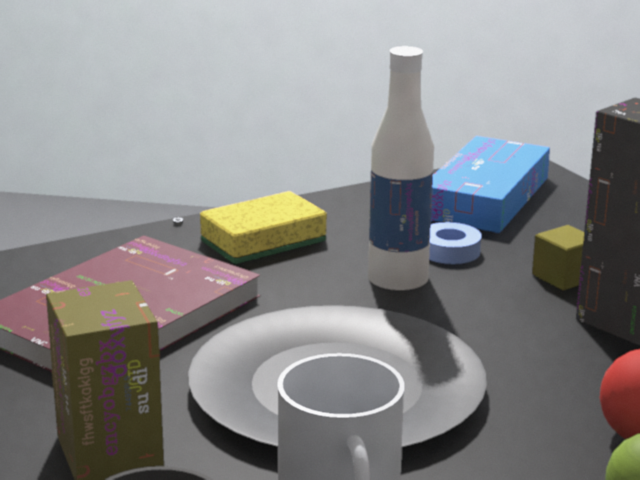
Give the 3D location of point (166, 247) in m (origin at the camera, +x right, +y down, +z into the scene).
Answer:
(-0.153, 0.007, 1.330)

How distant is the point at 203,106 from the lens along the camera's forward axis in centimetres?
377.2

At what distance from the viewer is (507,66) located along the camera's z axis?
11.743 feet

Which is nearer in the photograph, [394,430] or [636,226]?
[394,430]

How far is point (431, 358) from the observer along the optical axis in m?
1.152

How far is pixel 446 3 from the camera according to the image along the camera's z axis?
11.613 ft

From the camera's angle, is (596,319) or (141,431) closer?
(141,431)

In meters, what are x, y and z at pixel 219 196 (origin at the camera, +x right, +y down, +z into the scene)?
(-0.292, -0.127, 3.874)

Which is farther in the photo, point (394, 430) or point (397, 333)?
point (397, 333)

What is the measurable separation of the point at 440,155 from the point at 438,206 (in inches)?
89.81

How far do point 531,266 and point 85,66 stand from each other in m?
2.639

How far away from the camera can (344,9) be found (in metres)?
3.592

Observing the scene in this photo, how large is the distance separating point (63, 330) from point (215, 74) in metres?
2.835

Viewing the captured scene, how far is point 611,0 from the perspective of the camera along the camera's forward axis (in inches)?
136.38

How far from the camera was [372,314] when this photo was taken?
1.219 meters

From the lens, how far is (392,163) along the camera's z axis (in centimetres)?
124.8

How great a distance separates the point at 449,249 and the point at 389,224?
10.3cm
